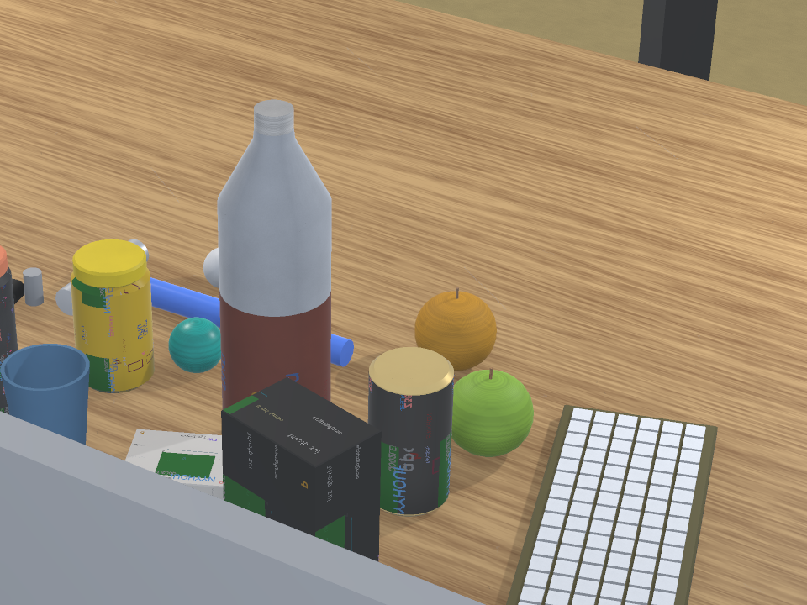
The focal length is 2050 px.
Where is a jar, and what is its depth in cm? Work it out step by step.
Location: (113, 314)
Edge pixels: (108, 239), (116, 393)
Size in pixels = sqrt((116 - 108)^2 + (393 - 239)^2) = 154 px
Real size: about 13.2 cm
Depth = focal length * real size / size in pixels = 2050 * 13.2 / 154 = 175.7 cm
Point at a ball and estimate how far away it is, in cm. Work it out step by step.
Location: (195, 344)
Edge pixels: (195, 318), (195, 372)
Size in pixels = 372 - 318 = 54 px
Real size: about 4.7 cm
Depth = focal length * real size / size in pixels = 2050 * 4.7 / 54 = 178.4 cm
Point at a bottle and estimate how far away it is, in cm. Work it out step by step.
Location: (274, 264)
Edge pixels: (219, 255), (331, 252)
Size in pixels = sqrt((331 - 219)^2 + (255 - 252)^2) = 112 px
Real size: about 8.6 cm
Depth = focal length * real size / size in pixels = 2050 * 8.6 / 112 = 157.4 cm
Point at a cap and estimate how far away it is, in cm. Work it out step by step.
Location: (33, 286)
Edge pixels: (31, 267), (34, 305)
Size in pixels = sqrt((34 - 31)^2 + (305 - 267)^2) = 38 px
Real size: about 3.5 cm
Depth = focal length * real size / size in pixels = 2050 * 3.5 / 38 = 188.8 cm
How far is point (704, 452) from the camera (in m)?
1.683
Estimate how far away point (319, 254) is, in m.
1.573
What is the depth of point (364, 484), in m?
1.439
